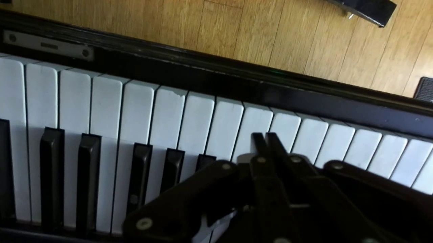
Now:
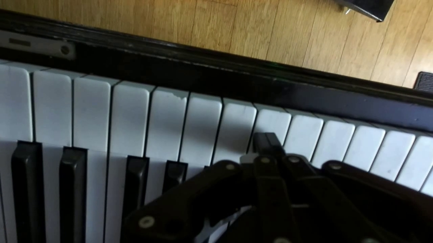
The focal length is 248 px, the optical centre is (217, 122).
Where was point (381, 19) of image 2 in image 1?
[383, 24]
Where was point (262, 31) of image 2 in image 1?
[266, 34]
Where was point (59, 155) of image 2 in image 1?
[78, 140]
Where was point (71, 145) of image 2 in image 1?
[88, 132]
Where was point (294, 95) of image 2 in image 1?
[277, 96]
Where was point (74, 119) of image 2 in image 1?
[92, 111]
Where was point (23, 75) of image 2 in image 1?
[52, 73]
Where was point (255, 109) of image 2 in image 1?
[242, 107]
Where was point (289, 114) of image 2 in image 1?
[272, 112]
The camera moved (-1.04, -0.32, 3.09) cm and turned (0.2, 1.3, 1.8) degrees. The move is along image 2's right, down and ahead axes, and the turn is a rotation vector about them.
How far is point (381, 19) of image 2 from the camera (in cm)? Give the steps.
Match in image 1: (383, 24)
Lens distortion: small
Corrected for the turn = (383, 24) rotated by (-0.2, -1.3, -1.8) degrees = (372, 21)
Shift in x = 372 − 381 = -9 px, too small to triangulate
Depth by eye ≈ 75.2 cm
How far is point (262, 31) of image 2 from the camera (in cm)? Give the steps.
Match in image 1: (266, 34)
Lens distortion: small
Corrected for the turn = (266, 34) rotated by (-0.2, -1.3, -1.8) degrees = (257, 34)
Shift in x = 257 − 262 = -5 px, too small to triangulate
Depth by eye ≈ 85.2 cm
